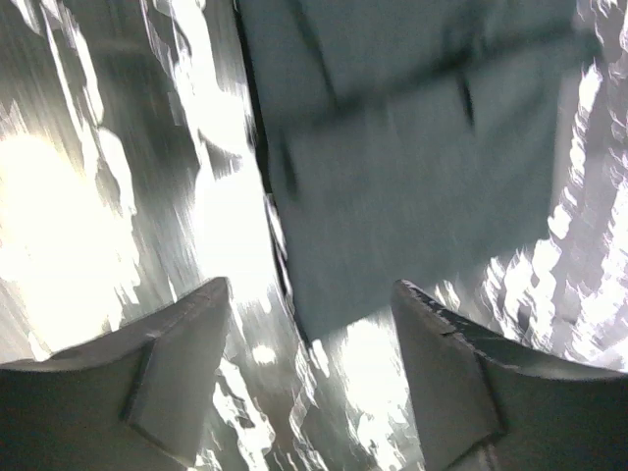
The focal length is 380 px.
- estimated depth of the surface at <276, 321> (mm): 272
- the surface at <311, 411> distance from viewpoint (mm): 324
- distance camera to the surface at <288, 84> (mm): 214
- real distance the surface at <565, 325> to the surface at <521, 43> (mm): 354
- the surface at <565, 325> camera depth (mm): 469
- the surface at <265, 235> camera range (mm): 243
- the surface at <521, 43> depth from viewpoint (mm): 276
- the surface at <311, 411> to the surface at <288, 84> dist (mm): 258
